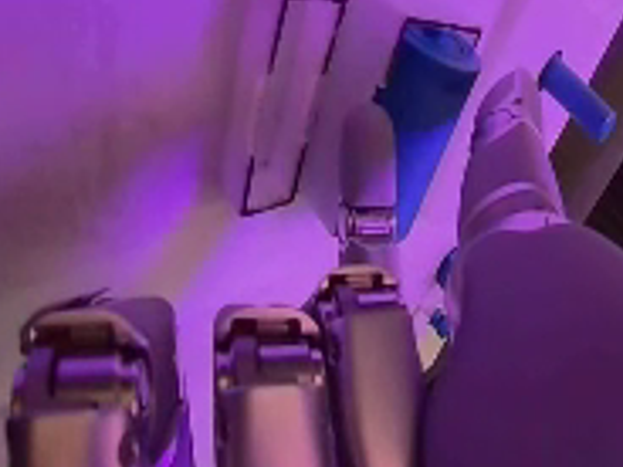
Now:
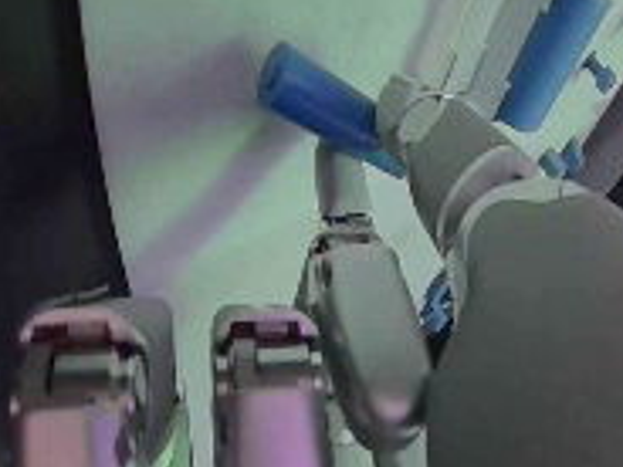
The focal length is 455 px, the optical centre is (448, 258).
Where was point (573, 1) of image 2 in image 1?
[424, 72]
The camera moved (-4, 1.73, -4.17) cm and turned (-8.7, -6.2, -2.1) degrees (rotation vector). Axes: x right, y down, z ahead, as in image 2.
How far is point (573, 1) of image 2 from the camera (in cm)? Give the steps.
In image 1: (424, 72)
Lens distortion: too large to triangulate
Estimated depth ≈ 15.5 cm
